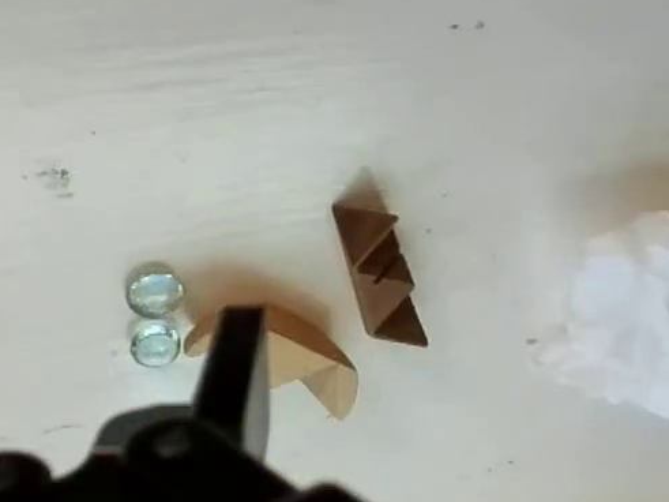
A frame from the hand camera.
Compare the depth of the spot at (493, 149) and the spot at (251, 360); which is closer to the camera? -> The spot at (251, 360) is closest.
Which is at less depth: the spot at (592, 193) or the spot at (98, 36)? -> The spot at (98, 36), it seems.
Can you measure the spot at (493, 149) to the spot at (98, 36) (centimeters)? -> About 15.0 cm, straight-line.
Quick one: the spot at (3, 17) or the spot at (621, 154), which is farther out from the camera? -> The spot at (621, 154), by depth.
